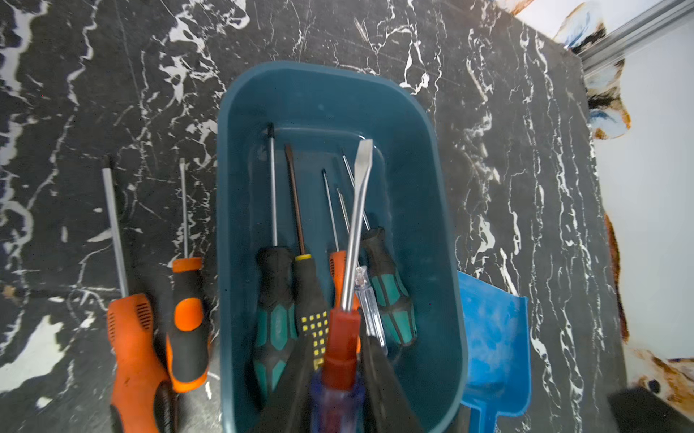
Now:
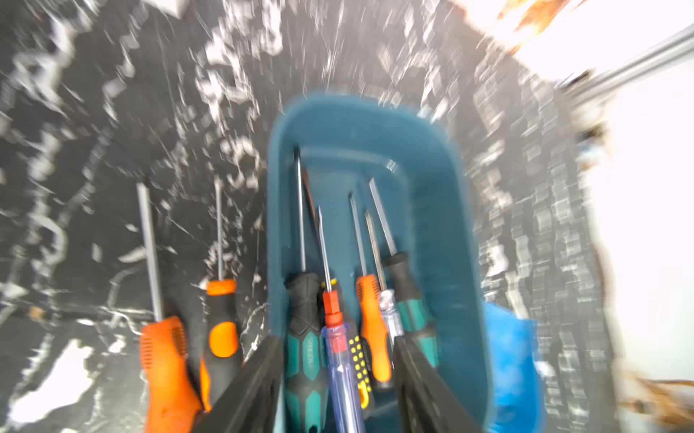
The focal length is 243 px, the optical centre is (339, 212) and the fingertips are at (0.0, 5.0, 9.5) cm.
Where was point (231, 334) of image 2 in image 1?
[196, 309]
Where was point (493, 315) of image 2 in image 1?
[483, 291]
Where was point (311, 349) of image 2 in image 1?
[279, 321]
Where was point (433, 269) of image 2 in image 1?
[410, 243]
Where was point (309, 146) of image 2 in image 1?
[279, 122]
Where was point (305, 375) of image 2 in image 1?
[272, 345]
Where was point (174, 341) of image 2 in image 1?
[138, 316]
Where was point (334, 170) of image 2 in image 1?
[308, 147]
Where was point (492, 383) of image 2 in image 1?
[467, 360]
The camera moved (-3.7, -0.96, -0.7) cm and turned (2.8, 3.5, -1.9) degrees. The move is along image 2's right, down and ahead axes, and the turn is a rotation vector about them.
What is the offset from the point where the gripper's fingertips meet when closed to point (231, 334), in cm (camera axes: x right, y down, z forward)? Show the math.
Same point in image 1: (196, 309)
Lens distortion: small
Without the rotation = (196, 309) rotated by (-2.8, -3.5, 1.9) degrees = (168, 322)
Parallax in x = 168 - 231 = -63 px
Pixels from centre = 168 - 339 = -171 px
Depth = (focal length * move right - pixels from centre * move ahead) / parallax = (243 * (-3.7) - (-171) * (-0.7)) / (-63) = (-899.1 - 119.7) / (-63) = -1018.8 / (-63) = 16.2 cm
Right of the camera: about -7.2 cm
Down from the camera: about 7.6 cm
From the fingertips = (right, down, depth) - fingertips = (-7.2, 7.6, 16.2) - (0.0, 5.0, 9.5) = (-7.2, 2.6, 6.7) cm
Would the fingertips close on that exact spot? no
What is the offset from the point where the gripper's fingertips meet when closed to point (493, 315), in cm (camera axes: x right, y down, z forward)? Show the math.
Same point in image 1: (483, 291)
Lens distortion: small
Without the rotation = (483, 291) rotated by (-2.8, -3.5, 1.9) degrees = (463, 306)
Parallax in x = 463 - 493 = -30 px
Pixels from centre = 463 - 339 = 124 px
Depth = (focal length * move right - pixels from centre * move ahead) / parallax = (243 * (-3.7) - 124 * (-0.7)) / (-30) = (-899.1 - (-86.8)) / (-30) = -812.3 / (-30) = 27.1 cm
Right of the camera: about 17.2 cm
Down from the camera: about 10.9 cm
From the fingertips = (right, down, depth) - fingertips = (17.2, 10.9, 27.1) - (0.0, 5.0, 9.5) = (17.2, 5.9, 17.6) cm
Would the fingertips close on that exact spot? no
